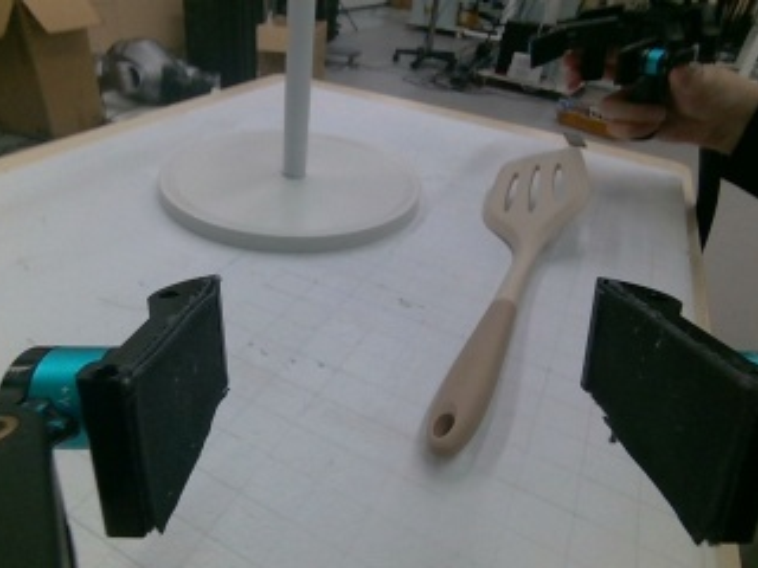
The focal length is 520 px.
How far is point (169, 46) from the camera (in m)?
3.07
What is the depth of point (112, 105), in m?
2.30
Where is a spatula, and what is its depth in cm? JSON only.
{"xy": [538, 195], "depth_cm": 39.5}
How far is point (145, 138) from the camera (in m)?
0.49
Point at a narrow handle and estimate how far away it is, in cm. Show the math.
Pixel: (465, 394)
Endpoints: (453, 366), (493, 386)
Apparent size = √((493 − 453)² + (386 − 366)²) = 45 px
Physical size ≈ 2.0 cm
Depth = focal length × physical size ÷ apparent size = 520 × 2.0 ÷ 45 = 23.1 cm
